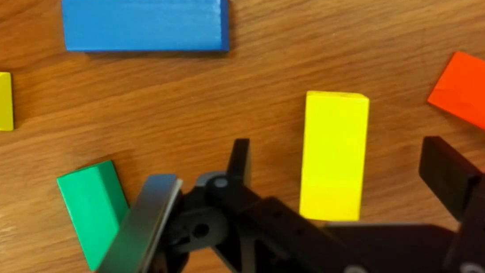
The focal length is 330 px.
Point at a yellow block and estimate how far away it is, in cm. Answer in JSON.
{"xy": [337, 109], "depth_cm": 15.1}
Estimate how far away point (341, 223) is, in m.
0.099
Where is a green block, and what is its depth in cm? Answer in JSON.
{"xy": [90, 187], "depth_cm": 18.3}
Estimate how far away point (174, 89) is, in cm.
18.9
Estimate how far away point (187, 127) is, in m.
0.190
